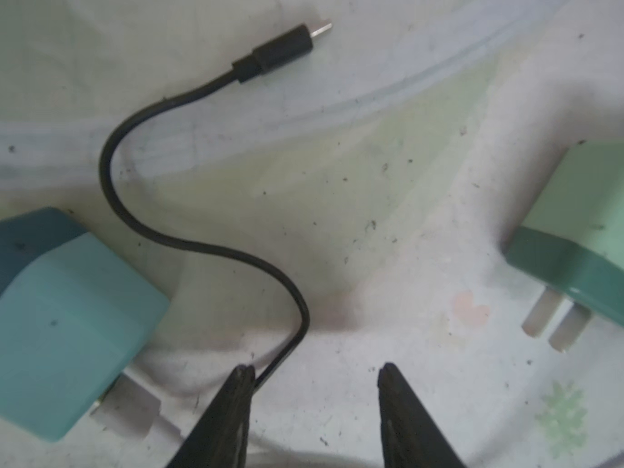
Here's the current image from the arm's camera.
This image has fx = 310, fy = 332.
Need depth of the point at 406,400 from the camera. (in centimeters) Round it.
8 centimeters.
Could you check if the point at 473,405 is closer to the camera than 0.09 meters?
Nope.
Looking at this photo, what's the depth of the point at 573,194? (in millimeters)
90 millimeters.
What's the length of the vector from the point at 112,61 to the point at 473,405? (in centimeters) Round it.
17 centimeters.
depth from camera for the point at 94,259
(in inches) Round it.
3 inches.
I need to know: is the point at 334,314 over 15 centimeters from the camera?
Nope.
